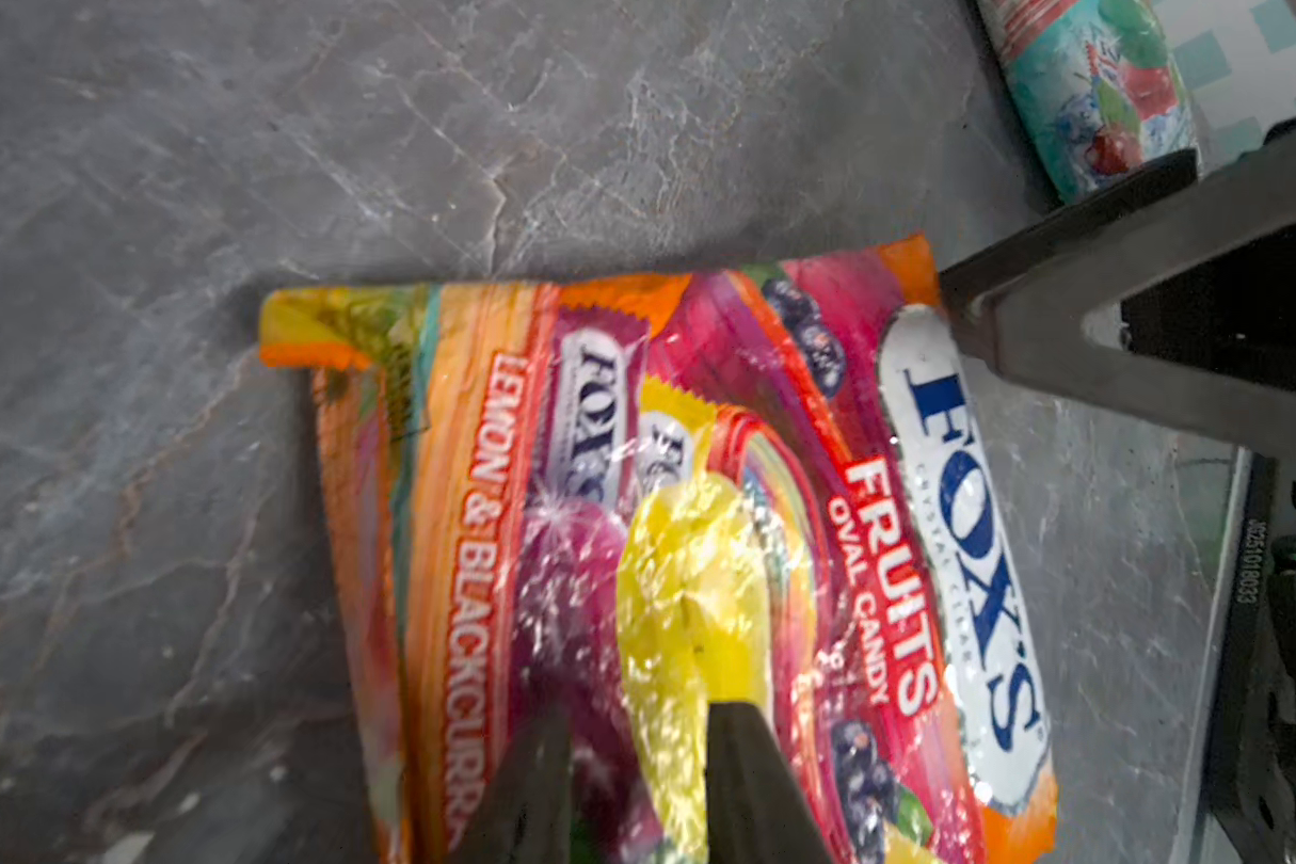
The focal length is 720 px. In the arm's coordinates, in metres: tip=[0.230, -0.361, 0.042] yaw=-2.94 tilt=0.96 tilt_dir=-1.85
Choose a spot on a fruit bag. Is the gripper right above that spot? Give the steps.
Fruit bag: at (702, 558)
Going straight down, the gripper lands at: (615, 748)
Offset right in the image: about 0.014 m
Offset up in the image: about 0.024 m
Image right, in the arm's axes = (cos(yaw), sin(yaw)) = (cos(-2.94), sin(-2.94)) = (-0.980, -0.200)
Image up, in the arm's axes = (-sin(yaw), cos(yaw)) = (0.200, -0.980)
Move = offset right * image right + offset up * image up = 0.014 * (-0.980, -0.200) + 0.024 * (0.200, -0.980) = (-0.009, -0.026) m
Goal = tip + move = (0.230, -0.361) + (-0.009, -0.026) = (0.221, -0.387) m
Length of the move = sqrt((-0.009)^2 + (-0.026)^2) = 0.028 m
Lined up (within 0.02 m)? 0.028 >= 0.02, so no
